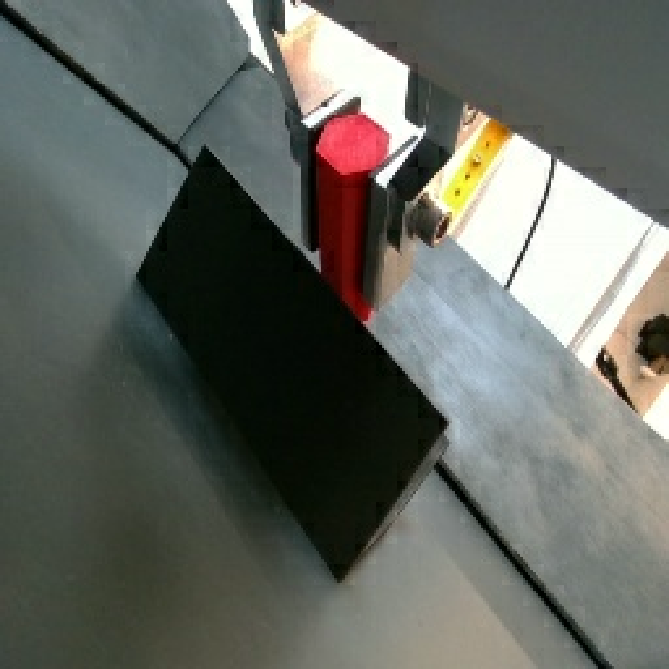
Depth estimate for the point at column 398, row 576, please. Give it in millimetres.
~153 mm
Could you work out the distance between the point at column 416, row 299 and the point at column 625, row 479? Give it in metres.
~0.220 m
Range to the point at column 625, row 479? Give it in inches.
~14.0 in
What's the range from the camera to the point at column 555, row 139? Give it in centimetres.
~6.3 cm
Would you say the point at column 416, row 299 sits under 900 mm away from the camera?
yes
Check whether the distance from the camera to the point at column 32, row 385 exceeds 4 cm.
yes
